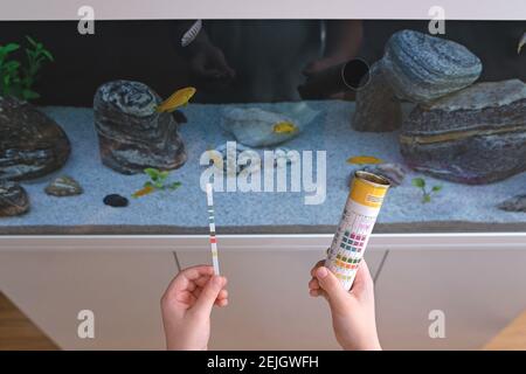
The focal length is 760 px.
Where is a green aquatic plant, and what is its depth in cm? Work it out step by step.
Location: (156, 182)
Edge pixels: (132, 194), (180, 182)
Size in the image = √((180 − 132)² + (194 − 182)²) = 49 px
Actual size ≈ 7.6 cm
Depth = focal length × actual size ÷ size in the image = 760 × 7.6 ÷ 49 = 117.9 cm
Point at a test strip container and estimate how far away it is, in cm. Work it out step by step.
Location: (355, 226)
Edge pixels: (341, 284), (373, 174)
Size in the image = √((373 − 341)² + (284 − 174)²) = 115 px
Actual size ≈ 12.4 cm
Depth = focal length × actual size ÷ size in the image = 760 × 12.4 ÷ 115 = 81.9 cm
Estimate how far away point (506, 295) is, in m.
1.302
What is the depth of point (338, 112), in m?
1.091
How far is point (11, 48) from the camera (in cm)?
105.0
